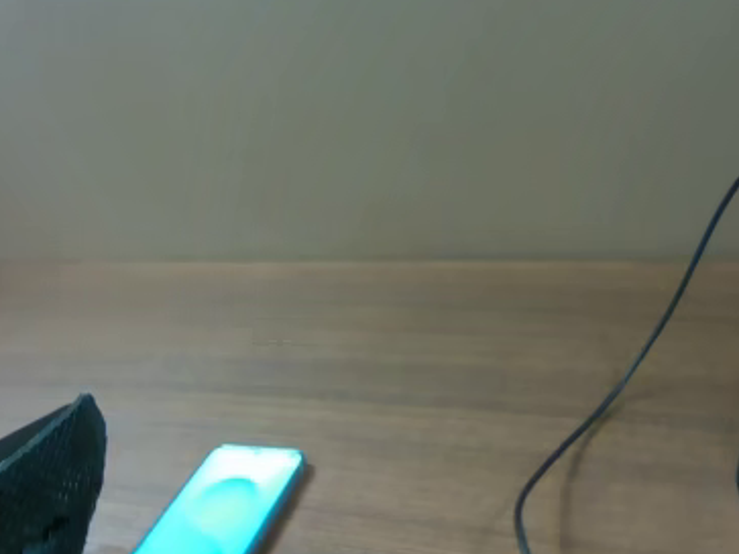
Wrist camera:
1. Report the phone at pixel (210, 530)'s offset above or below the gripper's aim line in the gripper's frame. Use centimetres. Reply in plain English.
The up/down move of the end effector in its own frame that lines it up with the phone at pixel (210, 530) is 25.3 cm down.
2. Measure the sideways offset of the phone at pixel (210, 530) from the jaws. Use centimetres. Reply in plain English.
The left/right gap between the gripper fingers and the phone at pixel (210, 530) measures 12.1 cm to the left.
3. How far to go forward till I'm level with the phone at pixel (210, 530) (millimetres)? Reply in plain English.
The along-axis distance from the fingertips to the phone at pixel (210, 530) works out to 184 mm.
